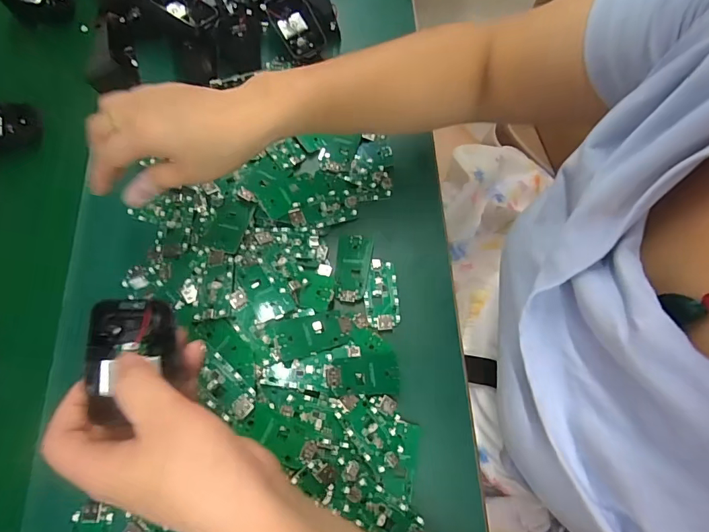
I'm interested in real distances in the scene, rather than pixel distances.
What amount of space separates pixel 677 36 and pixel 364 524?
1.191 ft

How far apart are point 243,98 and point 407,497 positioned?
0.312 m

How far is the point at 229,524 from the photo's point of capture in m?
0.185

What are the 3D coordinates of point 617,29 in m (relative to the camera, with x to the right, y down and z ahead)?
(0.152, -0.136, 0.249)

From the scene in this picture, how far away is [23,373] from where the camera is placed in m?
0.414

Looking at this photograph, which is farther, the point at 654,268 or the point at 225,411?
the point at 225,411

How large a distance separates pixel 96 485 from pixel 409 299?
0.867 ft

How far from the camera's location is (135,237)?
396mm

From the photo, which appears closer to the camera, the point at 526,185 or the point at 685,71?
the point at 685,71

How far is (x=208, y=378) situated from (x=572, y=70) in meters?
0.354

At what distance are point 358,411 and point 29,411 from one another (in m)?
0.314

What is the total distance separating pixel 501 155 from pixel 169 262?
443 millimetres

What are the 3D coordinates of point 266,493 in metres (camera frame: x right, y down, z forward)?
(-0.039, 0.102, 0.194)

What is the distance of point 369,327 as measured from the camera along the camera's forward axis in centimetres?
37.3

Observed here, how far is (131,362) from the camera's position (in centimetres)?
21.1

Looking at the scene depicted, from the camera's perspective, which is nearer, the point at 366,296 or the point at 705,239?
the point at 705,239

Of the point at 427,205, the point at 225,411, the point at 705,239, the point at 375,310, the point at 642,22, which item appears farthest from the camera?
the point at 427,205

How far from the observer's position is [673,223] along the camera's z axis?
20.8cm

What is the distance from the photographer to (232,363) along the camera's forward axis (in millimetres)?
330

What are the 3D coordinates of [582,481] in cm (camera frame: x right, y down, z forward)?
(10.4, 9.8, 19.7)

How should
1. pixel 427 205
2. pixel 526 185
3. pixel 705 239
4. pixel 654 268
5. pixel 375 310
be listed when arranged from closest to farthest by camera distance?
pixel 705 239 < pixel 654 268 < pixel 375 310 < pixel 427 205 < pixel 526 185

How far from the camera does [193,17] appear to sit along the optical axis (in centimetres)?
46.1

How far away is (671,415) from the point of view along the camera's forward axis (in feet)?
0.546
